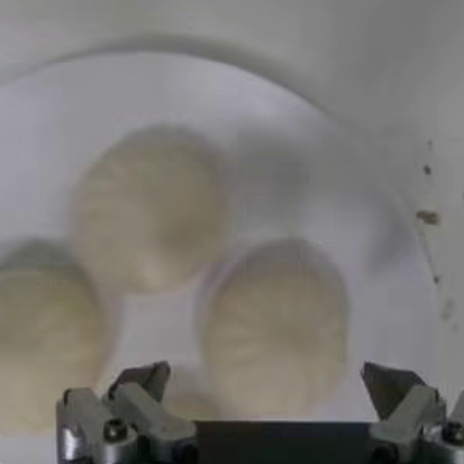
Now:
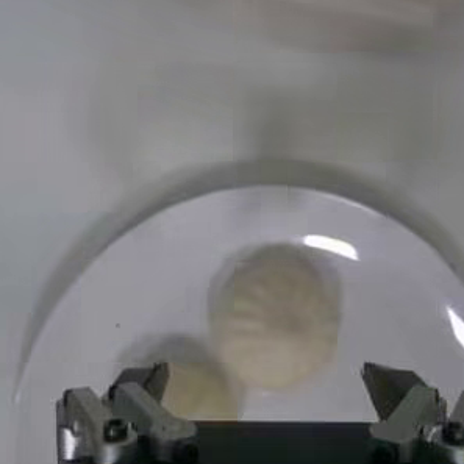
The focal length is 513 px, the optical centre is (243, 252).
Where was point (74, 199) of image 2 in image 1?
out of view
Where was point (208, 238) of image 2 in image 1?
[64, 119]
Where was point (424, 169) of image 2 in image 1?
[322, 41]
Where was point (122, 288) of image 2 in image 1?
out of view
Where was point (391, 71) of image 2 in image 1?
out of view
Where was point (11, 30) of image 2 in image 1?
out of view
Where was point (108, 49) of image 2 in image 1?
out of view
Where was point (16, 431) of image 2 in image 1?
out of view
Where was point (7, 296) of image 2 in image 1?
out of view
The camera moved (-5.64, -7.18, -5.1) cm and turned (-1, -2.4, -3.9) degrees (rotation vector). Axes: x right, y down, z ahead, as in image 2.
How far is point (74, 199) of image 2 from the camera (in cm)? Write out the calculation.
Same point in image 1: out of view, so can't triangulate
Depth by eye: about 33.2 cm
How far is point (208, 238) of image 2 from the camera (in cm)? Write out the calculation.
Same point in image 1: (64, 119)
Lens distortion: small
With the camera's turn undone = (64, 119) rotated by (1, 2.4, 3.9) degrees = (97, 100)
Disparity in y = 100 - 238 = -138 px
Pixels from centre = 100 - 252 = -152 px
Depth = (focal length * move down - pixels from centre * move ahead) / disparity = (513 * (-7.18) - (-152) * (-5.1)) / (-138) = (-3683.34 - 775.2) / (-138) = -4458.54 / (-138) = 32.3 cm
